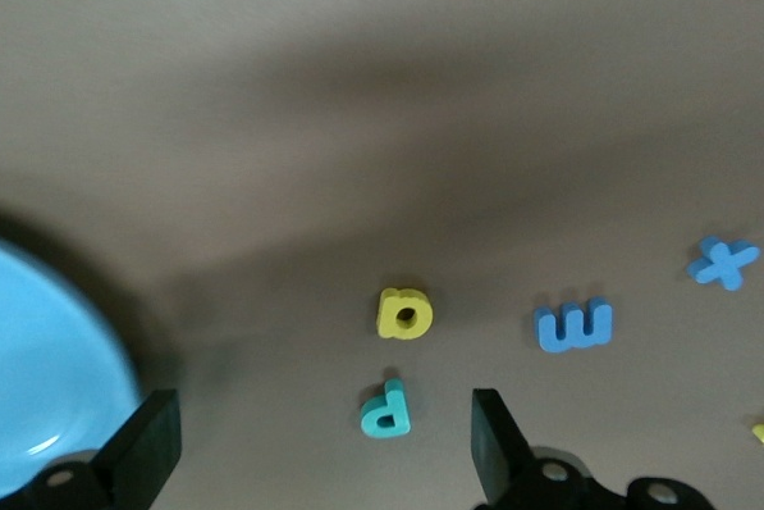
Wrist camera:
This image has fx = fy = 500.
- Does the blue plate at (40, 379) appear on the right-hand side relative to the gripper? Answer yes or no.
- no
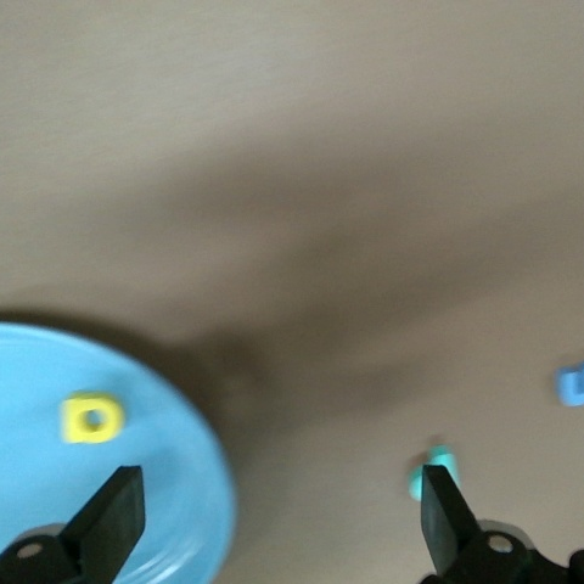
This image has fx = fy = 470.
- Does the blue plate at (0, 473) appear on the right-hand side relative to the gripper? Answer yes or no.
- no
